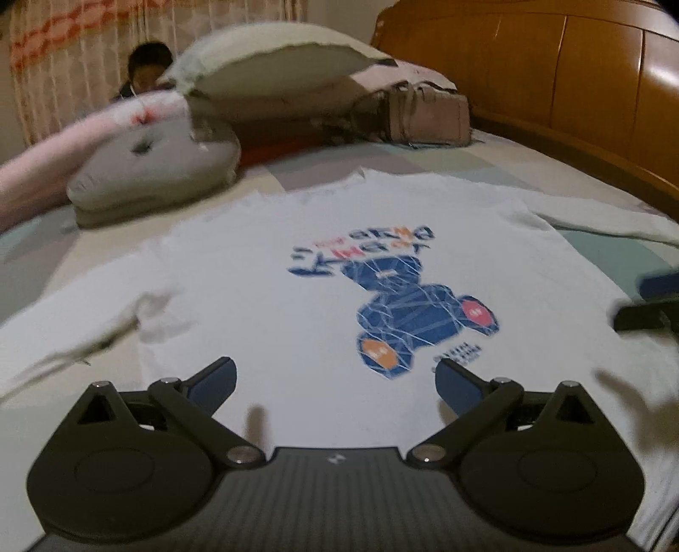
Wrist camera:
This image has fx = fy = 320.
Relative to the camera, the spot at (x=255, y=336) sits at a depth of 20.9 cm.
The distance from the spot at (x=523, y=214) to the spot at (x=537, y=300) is 14.2 cm.
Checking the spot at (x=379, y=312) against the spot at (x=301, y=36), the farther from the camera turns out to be the spot at (x=301, y=36).
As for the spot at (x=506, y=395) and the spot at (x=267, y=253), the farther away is the spot at (x=267, y=253).
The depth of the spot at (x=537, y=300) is 21.9 cm.
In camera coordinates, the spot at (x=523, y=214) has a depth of 31.1 cm.
